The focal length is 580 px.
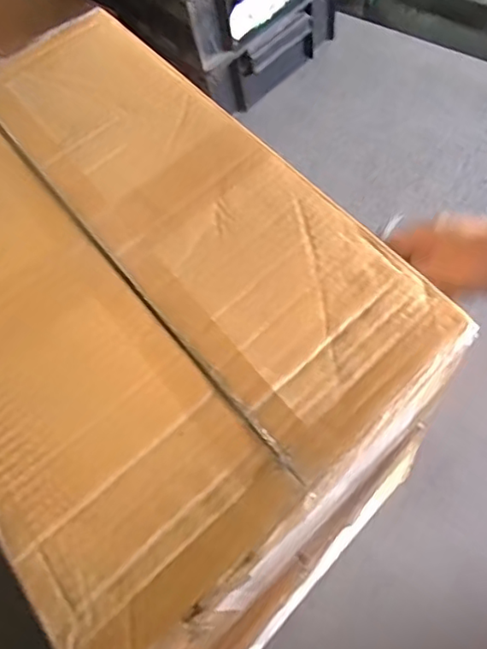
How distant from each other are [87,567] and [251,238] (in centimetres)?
19.4

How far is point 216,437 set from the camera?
0.320 meters

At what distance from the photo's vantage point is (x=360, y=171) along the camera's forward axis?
28.30 inches

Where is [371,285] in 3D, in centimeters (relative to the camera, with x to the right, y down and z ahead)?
(7.5, -2.3, 33.6)

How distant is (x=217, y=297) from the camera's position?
0.350 metres

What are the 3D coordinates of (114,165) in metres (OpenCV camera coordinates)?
(-0.089, -0.110, 0.397)

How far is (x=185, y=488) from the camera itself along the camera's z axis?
0.312 m

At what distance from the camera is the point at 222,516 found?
0.991ft

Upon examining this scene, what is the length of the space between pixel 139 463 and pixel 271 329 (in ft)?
0.325

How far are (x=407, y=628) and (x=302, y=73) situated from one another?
67.2 cm

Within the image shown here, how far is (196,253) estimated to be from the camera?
0.365 m

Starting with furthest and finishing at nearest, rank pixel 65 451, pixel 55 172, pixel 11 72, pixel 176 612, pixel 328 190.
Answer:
pixel 328 190 → pixel 11 72 → pixel 55 172 → pixel 65 451 → pixel 176 612

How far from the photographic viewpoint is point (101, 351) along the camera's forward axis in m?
0.352

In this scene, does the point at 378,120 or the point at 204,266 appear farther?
the point at 378,120

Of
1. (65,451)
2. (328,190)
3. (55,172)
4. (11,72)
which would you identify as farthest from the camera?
(328,190)

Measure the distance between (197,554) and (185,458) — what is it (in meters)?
0.046

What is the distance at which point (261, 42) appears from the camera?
70.1cm

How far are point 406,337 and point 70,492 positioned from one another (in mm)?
193

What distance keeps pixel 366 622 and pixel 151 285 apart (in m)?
0.376

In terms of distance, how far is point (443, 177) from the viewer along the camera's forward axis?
704 millimetres

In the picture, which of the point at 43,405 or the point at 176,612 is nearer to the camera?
the point at 176,612

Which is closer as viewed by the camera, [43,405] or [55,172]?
[43,405]

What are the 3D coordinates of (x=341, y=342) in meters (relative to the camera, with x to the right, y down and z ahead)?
(0.055, 0.009, 0.326)
